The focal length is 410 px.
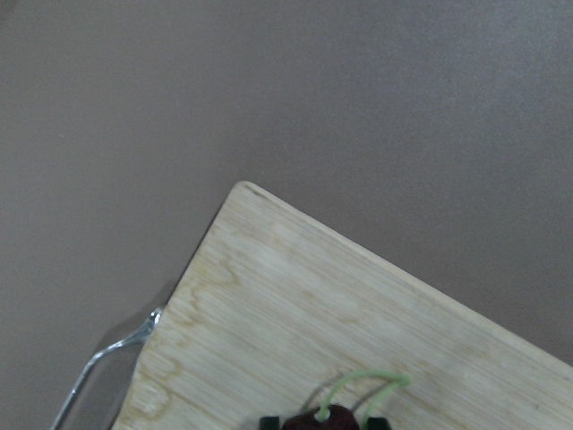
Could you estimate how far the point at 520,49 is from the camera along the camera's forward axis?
0.541 feet

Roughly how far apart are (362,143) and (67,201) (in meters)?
0.128

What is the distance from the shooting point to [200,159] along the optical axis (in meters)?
0.175

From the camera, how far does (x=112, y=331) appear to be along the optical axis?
179 mm

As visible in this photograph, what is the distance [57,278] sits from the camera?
7.12 inches

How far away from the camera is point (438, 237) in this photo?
169mm

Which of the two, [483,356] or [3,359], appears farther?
[3,359]

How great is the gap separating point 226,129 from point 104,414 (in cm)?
13.5

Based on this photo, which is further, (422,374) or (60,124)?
(60,124)

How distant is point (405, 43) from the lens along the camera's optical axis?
0.550 feet

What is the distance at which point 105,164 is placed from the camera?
0.583 ft

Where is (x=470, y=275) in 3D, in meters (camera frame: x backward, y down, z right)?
(-0.169, 0.025, 0.075)

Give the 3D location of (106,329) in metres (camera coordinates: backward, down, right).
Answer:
(-0.180, 0.050, -0.079)

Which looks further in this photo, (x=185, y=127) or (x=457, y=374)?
(x=185, y=127)

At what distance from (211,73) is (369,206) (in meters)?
0.086

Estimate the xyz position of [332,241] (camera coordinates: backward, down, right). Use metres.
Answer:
(-0.155, 0.010, 0.017)

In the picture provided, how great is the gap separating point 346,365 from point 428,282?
48 mm

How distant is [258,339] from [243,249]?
0.114ft

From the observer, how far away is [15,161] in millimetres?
180

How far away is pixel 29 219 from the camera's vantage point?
0.593 feet

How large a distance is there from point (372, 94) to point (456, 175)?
4.7 centimetres
